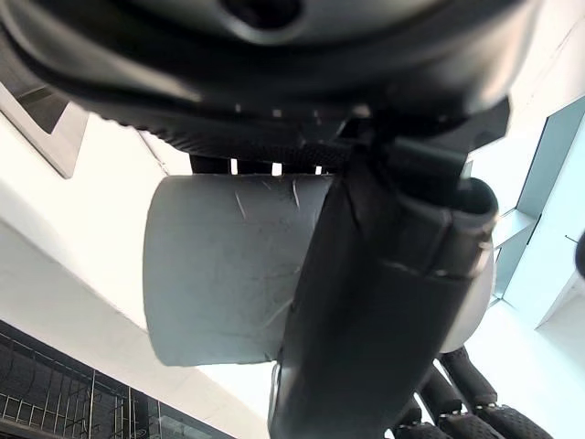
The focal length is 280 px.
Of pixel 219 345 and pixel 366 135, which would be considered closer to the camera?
pixel 366 135

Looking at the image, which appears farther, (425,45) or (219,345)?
(219,345)

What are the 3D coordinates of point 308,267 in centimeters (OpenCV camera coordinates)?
(0.1, 0.9, 6.7)

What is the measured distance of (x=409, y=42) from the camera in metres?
0.041

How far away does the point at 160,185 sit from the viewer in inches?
3.51

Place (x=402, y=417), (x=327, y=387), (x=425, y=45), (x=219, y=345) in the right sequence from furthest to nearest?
(x=402, y=417), (x=219, y=345), (x=327, y=387), (x=425, y=45)

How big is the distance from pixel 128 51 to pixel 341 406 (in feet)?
0.257

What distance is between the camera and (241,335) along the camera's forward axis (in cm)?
8.3

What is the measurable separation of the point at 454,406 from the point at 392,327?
12.4 centimetres

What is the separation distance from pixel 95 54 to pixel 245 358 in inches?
3.16

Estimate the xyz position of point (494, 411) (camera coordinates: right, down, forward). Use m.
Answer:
(0.094, 0.089, 0.136)

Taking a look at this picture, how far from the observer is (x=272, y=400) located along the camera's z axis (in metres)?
0.087

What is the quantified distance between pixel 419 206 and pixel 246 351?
0.067 m

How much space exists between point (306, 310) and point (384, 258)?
24 mm

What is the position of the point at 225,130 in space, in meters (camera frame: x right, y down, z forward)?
(-0.015, -0.019, 0.054)

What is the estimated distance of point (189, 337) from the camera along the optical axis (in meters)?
0.082

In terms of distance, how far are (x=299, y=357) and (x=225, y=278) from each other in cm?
3.2

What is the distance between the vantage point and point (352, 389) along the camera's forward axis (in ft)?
0.201

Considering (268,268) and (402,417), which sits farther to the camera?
(402,417)

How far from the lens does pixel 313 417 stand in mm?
66

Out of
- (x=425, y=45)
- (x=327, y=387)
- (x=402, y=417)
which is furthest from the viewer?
(x=402, y=417)

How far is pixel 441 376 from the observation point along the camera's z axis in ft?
0.487

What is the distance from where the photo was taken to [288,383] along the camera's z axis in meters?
0.070
